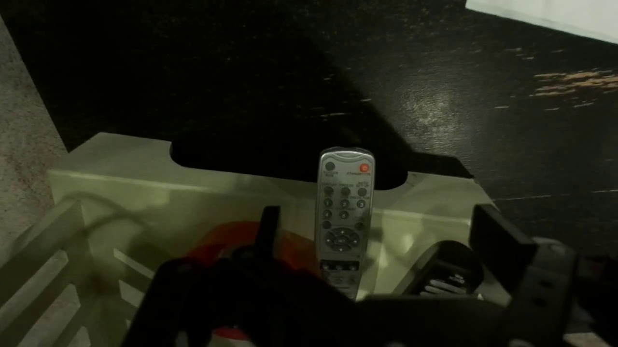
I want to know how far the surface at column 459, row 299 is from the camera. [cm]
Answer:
Around 9.5cm.
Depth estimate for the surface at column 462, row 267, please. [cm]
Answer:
Somewhere near 31.8cm.
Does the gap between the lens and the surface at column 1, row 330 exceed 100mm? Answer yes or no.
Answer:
Yes
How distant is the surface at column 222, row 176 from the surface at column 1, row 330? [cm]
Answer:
19.4cm or so.
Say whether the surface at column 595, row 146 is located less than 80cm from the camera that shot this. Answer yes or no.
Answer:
Yes
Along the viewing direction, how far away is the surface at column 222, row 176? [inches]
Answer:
Approximately 13.2in.
